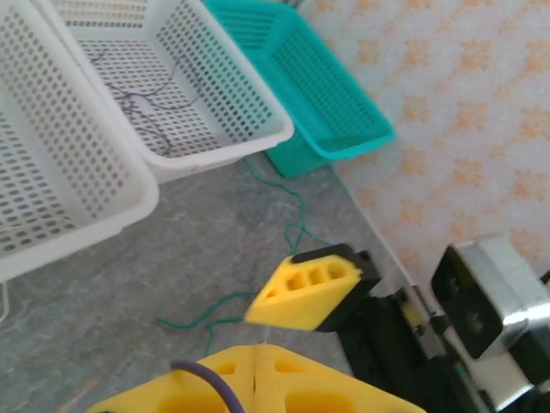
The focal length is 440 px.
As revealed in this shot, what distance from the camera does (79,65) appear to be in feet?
1.490

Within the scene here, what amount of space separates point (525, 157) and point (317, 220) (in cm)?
33.2

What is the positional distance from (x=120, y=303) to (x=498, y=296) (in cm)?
37.3

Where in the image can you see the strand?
[231, 409]

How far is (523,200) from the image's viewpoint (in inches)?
27.61

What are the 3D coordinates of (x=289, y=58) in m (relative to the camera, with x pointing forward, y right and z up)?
(0.887, 0.029, 0.302)

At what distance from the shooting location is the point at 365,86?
83.6 centimetres

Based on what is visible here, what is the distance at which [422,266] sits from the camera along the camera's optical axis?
2.725 feet

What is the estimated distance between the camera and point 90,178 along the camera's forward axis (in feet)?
1.478

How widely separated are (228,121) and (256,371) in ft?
2.019

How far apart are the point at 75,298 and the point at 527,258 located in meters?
0.667

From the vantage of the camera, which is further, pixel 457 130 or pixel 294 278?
pixel 457 130

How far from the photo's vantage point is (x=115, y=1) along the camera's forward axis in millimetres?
638

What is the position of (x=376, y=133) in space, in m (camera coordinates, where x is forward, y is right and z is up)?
(0.817, 0.187, 0.135)

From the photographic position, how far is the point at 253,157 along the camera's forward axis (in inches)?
27.74

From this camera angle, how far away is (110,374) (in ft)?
1.313

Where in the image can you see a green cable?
[209,308]

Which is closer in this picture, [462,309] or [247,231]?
[462,309]

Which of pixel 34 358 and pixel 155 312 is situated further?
pixel 155 312
